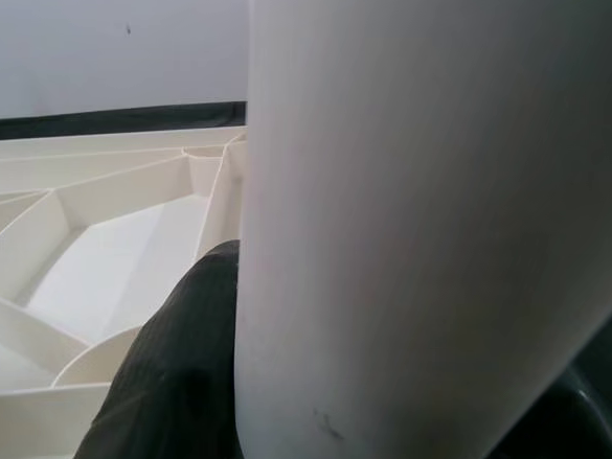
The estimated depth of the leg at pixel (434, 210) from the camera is 49 millimeters.
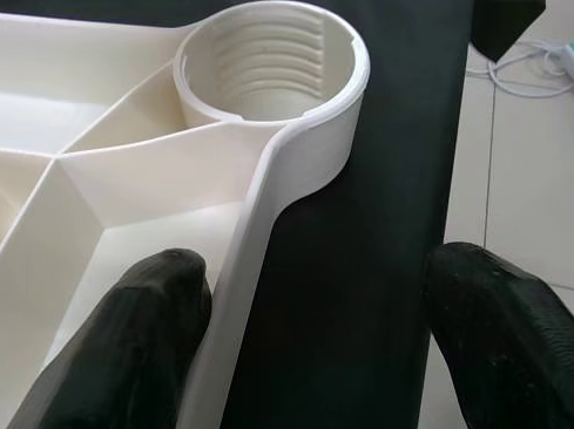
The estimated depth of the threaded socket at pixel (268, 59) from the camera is 167 millimeters.
